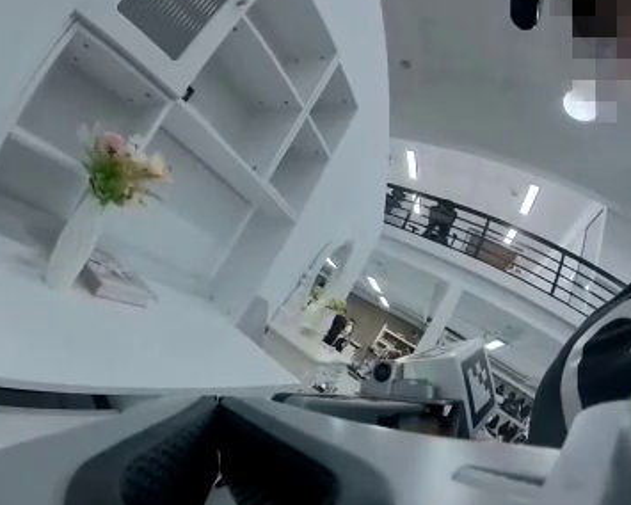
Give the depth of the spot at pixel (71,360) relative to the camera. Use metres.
It's roughly 0.264 m from the lens.

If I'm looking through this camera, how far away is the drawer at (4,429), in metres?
It's 0.167 m away.

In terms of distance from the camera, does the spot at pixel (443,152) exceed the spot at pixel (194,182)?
yes

